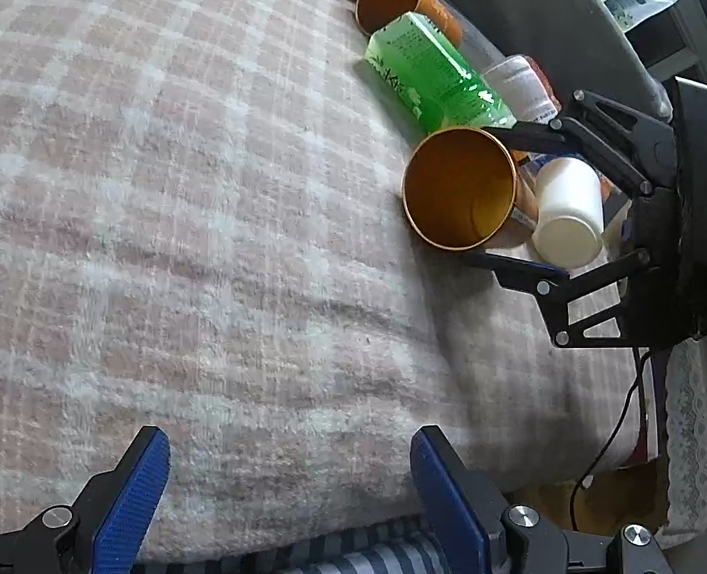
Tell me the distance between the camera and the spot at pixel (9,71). 12.8 centimetres
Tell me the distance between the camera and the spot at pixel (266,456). 15.3 centimetres
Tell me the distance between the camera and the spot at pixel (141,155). 16.0 centimetres
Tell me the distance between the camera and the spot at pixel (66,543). 5.6 centimetres
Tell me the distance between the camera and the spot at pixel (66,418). 11.1 centimetres
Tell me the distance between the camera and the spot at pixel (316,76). 25.8 centimetres
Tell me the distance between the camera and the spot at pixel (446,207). 25.9 centimetres
